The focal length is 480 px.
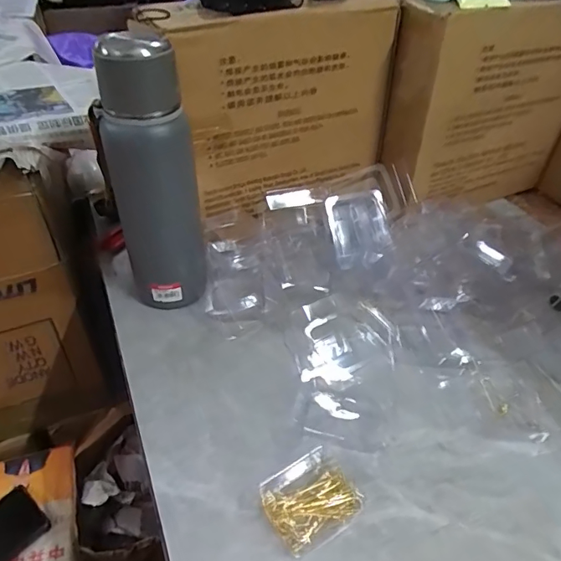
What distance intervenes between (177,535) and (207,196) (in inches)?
14.42

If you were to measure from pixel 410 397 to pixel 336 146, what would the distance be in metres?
0.333

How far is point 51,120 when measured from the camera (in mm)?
533

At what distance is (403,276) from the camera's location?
0.563m

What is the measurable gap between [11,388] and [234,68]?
578 millimetres

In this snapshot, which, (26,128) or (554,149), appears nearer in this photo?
(26,128)

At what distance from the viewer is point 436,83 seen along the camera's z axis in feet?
1.810

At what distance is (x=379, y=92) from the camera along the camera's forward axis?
0.598m

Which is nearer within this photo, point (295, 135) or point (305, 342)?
point (305, 342)

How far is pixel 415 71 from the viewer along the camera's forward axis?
566 mm

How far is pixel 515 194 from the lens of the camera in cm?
78.0

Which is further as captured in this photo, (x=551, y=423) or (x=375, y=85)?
(x=375, y=85)

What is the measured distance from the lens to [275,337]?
0.515 meters

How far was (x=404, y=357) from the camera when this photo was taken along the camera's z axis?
1.642 ft

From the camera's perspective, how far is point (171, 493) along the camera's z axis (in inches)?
15.22

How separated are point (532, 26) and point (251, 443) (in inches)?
22.32

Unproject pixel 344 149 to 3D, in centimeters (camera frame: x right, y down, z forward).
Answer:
(8.5, -17.3, 62.9)

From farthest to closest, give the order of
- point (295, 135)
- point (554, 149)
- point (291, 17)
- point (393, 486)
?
point (554, 149) → point (295, 135) → point (291, 17) → point (393, 486)

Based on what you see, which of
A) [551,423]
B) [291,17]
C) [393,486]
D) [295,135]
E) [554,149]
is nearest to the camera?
[393,486]

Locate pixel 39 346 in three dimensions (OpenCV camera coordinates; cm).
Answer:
(-35.2, 9.6, 69.5)

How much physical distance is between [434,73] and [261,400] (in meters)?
0.413

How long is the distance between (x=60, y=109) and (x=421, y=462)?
539mm

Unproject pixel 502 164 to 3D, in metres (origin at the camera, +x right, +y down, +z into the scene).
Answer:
(0.326, -0.170, 0.696)
